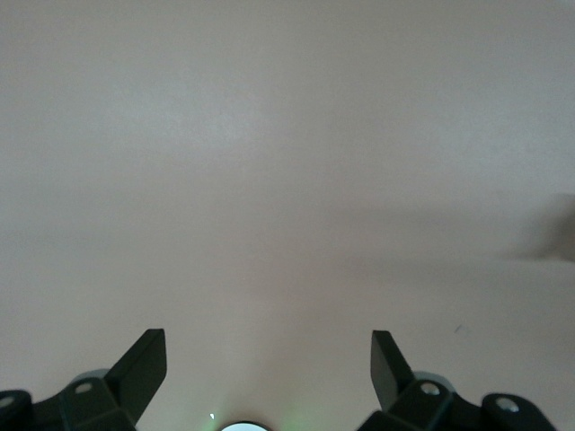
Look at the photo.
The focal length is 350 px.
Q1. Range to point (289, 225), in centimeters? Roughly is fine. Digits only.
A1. 63

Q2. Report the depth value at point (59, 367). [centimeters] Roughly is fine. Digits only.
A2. 71

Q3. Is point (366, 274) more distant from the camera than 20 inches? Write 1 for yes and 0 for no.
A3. 1

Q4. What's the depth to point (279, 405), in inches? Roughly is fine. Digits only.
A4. 27

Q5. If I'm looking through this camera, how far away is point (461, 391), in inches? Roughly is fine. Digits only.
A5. 26

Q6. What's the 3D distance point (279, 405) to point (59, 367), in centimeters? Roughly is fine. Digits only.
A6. 46

